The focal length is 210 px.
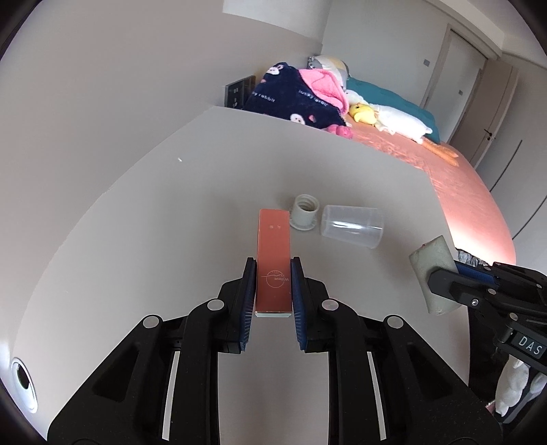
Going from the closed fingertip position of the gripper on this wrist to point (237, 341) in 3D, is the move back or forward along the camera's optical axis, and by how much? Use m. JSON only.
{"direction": "back", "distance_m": 0.066}

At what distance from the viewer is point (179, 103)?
292 mm

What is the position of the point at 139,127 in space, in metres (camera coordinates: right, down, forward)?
(-0.187, -0.125, 0.230)

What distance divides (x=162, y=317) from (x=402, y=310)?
218 millimetres

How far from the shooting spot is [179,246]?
18.2cm

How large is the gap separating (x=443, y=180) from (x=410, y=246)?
3.968ft

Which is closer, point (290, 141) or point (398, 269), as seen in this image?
point (398, 269)

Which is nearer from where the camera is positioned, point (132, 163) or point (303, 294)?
point (303, 294)

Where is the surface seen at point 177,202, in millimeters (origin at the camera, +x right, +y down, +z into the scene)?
(-107, -17, 216)

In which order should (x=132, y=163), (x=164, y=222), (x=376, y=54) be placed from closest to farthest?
(x=164, y=222)
(x=132, y=163)
(x=376, y=54)

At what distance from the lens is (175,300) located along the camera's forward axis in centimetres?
14.9

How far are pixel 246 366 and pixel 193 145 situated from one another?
0.964 feet

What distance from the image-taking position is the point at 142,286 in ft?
0.488

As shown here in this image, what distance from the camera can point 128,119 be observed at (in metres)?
0.202

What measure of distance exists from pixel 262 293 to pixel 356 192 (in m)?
0.222

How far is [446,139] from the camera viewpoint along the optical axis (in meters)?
2.966

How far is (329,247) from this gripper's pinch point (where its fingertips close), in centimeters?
9.5

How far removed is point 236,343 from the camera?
0.212 feet

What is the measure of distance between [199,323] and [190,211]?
16.3cm

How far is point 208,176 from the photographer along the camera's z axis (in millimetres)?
251

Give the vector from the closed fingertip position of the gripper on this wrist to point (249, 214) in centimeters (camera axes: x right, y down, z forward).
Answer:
(-2.6, -3.8, 9.0)

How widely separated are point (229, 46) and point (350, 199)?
406 mm

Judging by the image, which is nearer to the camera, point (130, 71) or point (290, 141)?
point (130, 71)

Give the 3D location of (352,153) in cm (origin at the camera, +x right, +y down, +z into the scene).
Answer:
(13.9, -11.5, 34.7)

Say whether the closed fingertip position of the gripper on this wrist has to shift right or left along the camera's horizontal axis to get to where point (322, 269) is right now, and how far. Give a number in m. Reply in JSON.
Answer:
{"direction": "right", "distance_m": 0.045}

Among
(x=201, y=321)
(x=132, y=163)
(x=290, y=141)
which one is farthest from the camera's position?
(x=290, y=141)

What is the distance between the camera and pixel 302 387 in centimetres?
11.8
